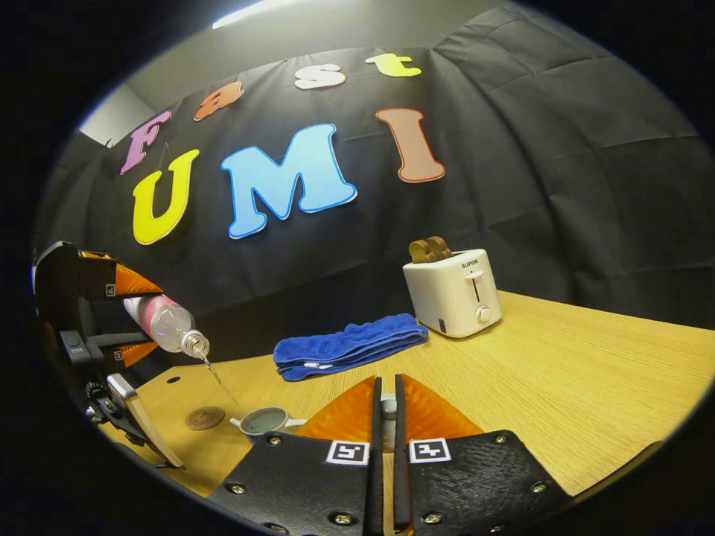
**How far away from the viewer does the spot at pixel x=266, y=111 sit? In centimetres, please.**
Approx. 65.9 centimetres

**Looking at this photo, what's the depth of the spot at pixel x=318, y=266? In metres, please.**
Approx. 0.632 metres

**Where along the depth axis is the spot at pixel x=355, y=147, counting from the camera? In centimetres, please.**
Approx. 65.3 centimetres

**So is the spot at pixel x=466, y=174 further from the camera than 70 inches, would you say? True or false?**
False

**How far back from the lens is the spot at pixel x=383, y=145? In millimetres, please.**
Approx. 661 millimetres

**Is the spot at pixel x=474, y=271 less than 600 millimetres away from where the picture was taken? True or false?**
True

